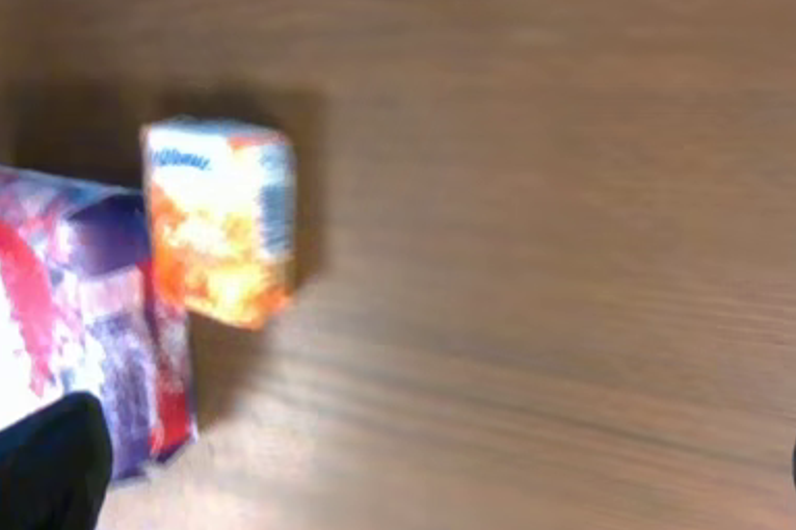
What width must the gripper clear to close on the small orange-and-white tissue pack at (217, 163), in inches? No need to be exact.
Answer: I'd put it at 2 inches.
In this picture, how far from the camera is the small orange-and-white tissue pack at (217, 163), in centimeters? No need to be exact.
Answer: Around 25 centimeters.
